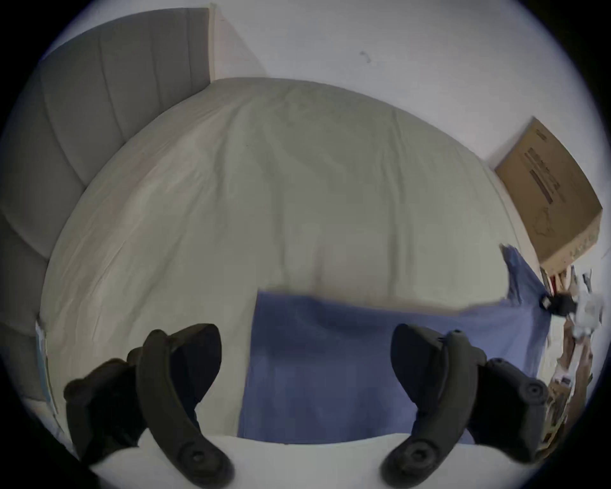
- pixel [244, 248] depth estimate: 0.156 m
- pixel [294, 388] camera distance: 0.109 m
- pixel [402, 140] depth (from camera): 0.335 m
